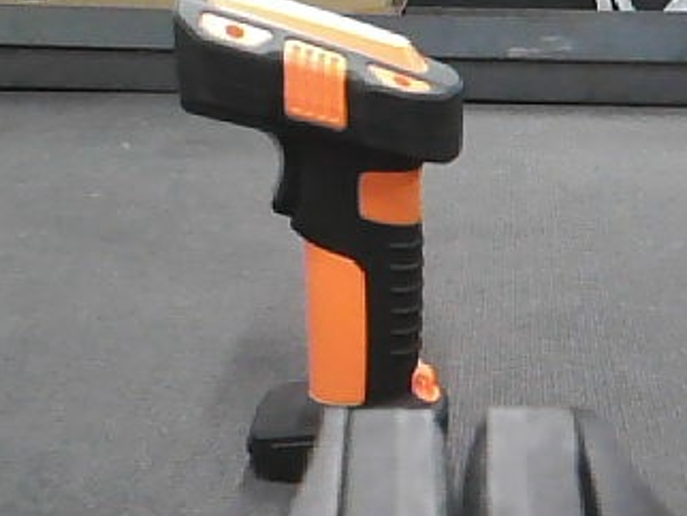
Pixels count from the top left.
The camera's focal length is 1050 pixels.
Looking at this photo, what's the depth of the spot at pixel (152, 395)? (in meters) Reply in plain English.
0.492 m or so.
Who's closer to the camera, the spot at pixel (579, 120) or the spot at pixel (257, 227)? Reply in plain English.
the spot at pixel (257, 227)
How far does the spot at pixel (474, 41) lie from the point of view of this shot? (in meters) Reply in plain English.
It's 0.954 m away.
